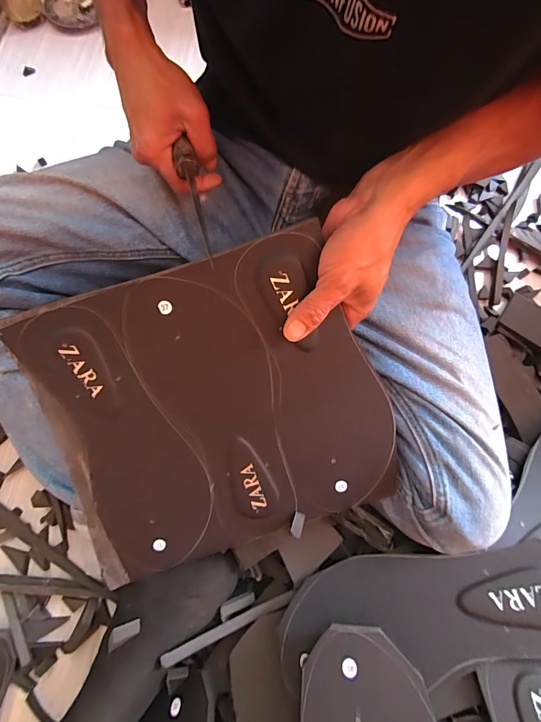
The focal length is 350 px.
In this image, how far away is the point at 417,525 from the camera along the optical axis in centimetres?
32.5

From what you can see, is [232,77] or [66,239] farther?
[66,239]

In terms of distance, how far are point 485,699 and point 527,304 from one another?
16.34 inches

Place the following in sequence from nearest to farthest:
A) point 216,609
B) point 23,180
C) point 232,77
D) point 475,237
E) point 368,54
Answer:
point 368,54, point 232,77, point 23,180, point 216,609, point 475,237

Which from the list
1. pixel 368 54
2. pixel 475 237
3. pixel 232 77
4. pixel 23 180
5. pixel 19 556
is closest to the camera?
pixel 368 54

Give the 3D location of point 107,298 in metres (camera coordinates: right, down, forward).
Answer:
(-0.121, -0.049, 0.262)

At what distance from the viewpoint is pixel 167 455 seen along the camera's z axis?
316 mm

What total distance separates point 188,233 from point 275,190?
0.099m

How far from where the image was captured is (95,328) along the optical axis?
268 mm

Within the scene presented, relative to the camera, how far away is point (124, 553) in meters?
0.339

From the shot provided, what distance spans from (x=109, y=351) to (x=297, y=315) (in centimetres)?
14.8

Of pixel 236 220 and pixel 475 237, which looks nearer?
pixel 236 220

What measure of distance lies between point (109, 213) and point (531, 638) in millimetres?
506

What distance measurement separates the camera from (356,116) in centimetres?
25.8

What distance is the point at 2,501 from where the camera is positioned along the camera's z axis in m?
0.424

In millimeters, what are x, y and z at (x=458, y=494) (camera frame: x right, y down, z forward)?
(154, 107, 301)

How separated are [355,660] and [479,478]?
17.3 cm

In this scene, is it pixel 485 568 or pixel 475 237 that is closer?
pixel 485 568

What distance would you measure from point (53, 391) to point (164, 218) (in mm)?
193

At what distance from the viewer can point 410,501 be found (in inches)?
12.77

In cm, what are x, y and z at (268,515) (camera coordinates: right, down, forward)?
(-0.2, 13.7, 33.8)

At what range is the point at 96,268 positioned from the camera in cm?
35.4

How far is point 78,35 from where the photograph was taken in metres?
0.563
